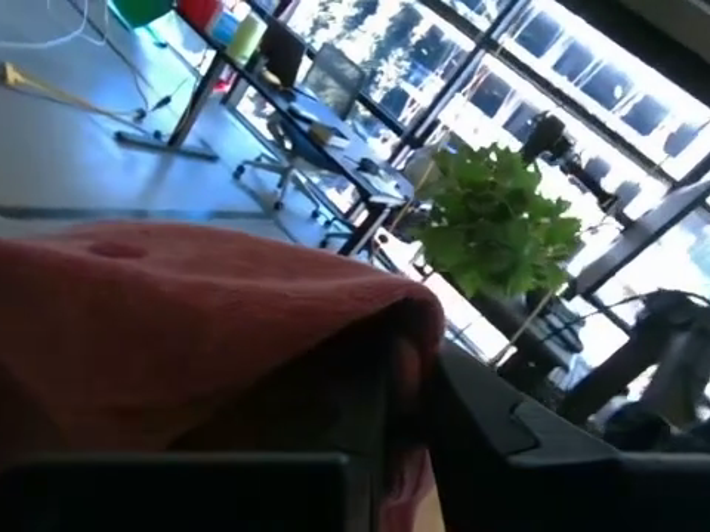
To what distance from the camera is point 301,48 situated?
2.444m

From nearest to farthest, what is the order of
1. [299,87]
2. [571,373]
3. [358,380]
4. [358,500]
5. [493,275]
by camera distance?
1. [358,500]
2. [358,380]
3. [493,275]
4. [571,373]
5. [299,87]

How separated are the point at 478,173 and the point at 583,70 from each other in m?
2.977

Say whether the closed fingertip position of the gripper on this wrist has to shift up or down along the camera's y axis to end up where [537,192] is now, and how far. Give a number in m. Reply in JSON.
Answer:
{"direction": "up", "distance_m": 0.107}

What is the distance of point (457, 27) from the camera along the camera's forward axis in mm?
3275

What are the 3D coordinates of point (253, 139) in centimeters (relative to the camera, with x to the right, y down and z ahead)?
(-81.9, -102.5, 389.8)

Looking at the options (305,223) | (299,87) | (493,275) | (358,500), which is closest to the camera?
(358,500)

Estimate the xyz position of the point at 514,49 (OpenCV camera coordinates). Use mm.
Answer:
(1057, -1437, 3164)

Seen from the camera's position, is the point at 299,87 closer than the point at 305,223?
Yes

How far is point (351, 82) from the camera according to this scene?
347.2 centimetres

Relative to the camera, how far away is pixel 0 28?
2.754 metres

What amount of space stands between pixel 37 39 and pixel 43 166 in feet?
4.530

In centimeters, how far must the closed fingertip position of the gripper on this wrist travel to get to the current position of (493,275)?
48.4

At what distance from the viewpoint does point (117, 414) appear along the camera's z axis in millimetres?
91

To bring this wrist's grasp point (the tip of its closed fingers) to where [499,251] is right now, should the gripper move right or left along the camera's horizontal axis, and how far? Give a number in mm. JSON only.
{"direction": "right", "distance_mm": 158}

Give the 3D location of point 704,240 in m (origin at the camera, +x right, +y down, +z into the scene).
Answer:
(2.141, -0.158, 2.881)

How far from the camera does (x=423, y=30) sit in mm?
3381

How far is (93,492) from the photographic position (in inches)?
1.39

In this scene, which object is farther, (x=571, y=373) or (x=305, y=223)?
(x=305, y=223)

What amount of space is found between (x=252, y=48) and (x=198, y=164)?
3.231ft

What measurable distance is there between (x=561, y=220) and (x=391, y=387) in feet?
1.754

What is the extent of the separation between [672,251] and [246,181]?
2.800 m

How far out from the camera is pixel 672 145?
2873 mm

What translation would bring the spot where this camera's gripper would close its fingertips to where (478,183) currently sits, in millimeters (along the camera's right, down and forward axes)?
(141, -121, 478)

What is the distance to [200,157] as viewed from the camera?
10.337ft

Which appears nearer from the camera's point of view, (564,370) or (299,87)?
(564,370)

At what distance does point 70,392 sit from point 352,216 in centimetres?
352.4
